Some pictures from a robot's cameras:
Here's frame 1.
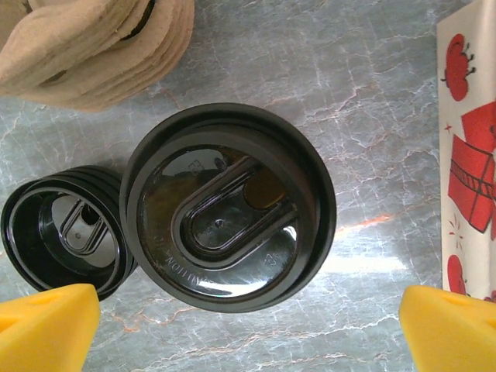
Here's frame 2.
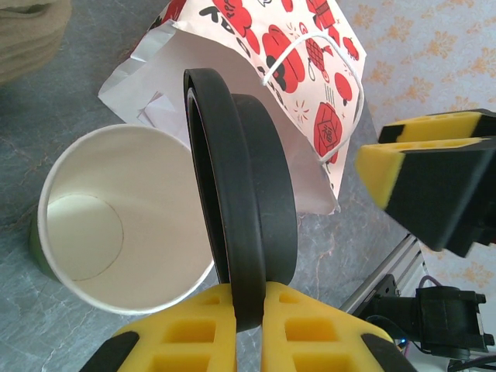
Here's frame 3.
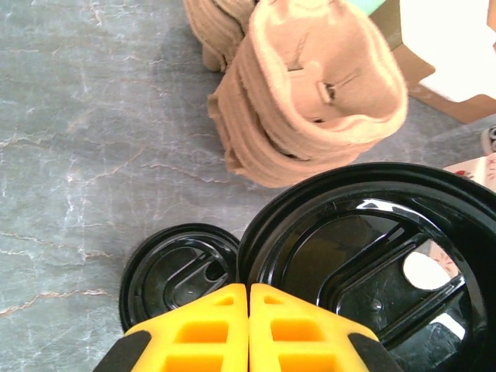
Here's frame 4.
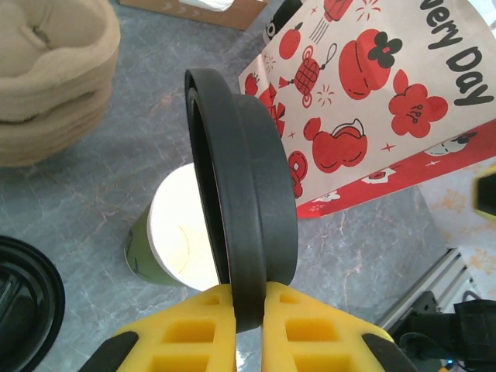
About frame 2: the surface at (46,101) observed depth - 22.2 centimetres.
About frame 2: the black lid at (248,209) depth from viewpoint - 7.0 centimetres.
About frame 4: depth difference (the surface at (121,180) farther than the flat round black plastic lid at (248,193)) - 22.2 centimetres.
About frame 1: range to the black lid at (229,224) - 11.6 centimetres.
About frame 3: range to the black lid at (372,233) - 10.5 centimetres.
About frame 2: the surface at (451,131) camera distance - 20.9 centimetres.
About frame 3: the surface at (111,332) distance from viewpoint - 21.7 centimetres.
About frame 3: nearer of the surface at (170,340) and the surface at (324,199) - The surface at (170,340).
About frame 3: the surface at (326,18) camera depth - 20.8 centimetres.
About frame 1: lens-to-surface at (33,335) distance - 6.7 centimetres.
